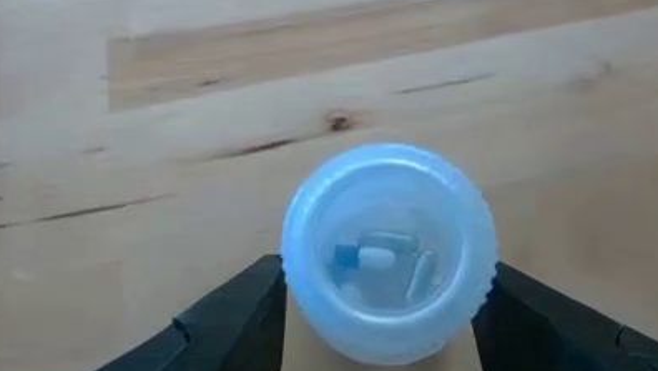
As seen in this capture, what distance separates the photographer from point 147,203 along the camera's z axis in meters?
0.15

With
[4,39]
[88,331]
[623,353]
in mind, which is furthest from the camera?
[4,39]

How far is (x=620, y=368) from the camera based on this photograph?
0.06m

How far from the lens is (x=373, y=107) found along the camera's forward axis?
0.16 metres

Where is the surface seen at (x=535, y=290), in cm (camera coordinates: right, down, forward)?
(3.4, 1.7, 8.8)

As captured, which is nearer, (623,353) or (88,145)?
(623,353)

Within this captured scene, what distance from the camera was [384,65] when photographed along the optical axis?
15.9 centimetres

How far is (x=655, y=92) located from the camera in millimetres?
148

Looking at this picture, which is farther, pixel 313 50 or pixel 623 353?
pixel 313 50

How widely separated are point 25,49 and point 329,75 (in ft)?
0.33

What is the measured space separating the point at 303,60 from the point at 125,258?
7.7cm

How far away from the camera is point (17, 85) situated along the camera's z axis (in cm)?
17.0

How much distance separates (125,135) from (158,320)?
0.06m

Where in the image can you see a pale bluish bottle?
(387, 252)

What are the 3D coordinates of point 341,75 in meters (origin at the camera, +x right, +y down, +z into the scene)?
(0.004, -0.032, 0.160)

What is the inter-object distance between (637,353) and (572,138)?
0.09 m

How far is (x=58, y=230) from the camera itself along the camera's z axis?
0.15m

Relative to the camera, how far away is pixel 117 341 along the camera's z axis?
142 millimetres
